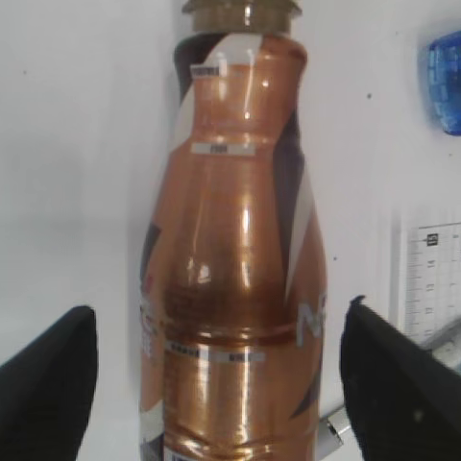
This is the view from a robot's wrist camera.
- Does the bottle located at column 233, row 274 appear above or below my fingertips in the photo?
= above
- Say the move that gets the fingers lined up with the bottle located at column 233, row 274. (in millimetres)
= 3 right / 17 up
